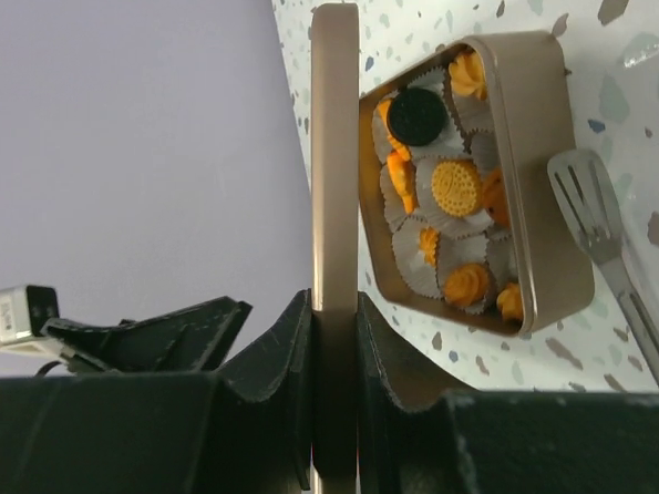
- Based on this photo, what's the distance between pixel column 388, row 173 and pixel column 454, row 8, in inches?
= 6
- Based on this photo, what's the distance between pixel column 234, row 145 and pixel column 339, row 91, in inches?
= 23
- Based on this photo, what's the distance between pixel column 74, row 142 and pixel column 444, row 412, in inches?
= 27
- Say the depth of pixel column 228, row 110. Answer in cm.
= 67
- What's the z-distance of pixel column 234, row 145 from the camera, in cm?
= 68
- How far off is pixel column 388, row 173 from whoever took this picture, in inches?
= 16
